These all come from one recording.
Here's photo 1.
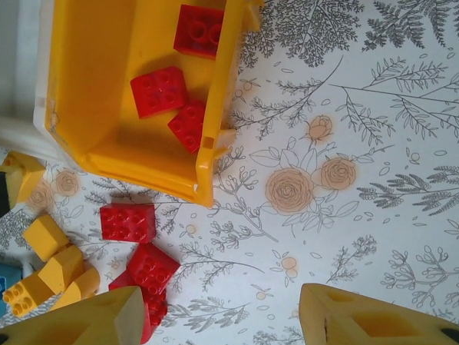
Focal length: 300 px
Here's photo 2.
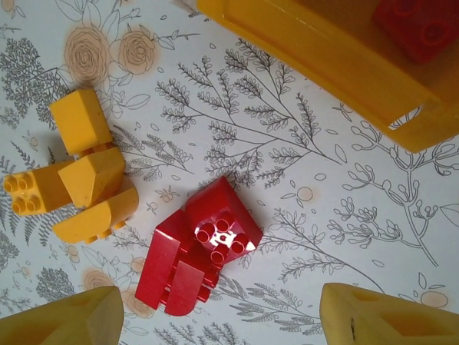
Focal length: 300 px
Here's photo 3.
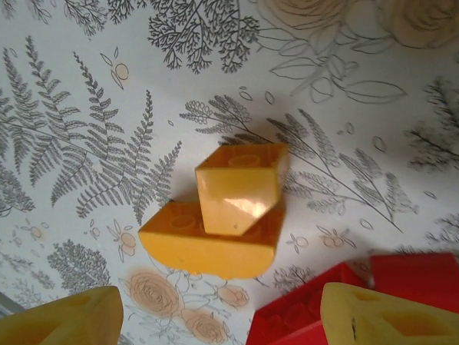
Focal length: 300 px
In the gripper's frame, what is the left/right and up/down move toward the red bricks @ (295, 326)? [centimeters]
3.5 right / 4.5 down
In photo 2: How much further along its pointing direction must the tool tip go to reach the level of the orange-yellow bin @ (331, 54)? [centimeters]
5.9
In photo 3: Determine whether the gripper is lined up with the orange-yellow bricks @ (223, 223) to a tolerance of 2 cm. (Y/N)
Y.
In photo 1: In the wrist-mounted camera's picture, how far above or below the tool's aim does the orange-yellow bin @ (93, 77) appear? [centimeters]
4.9 up
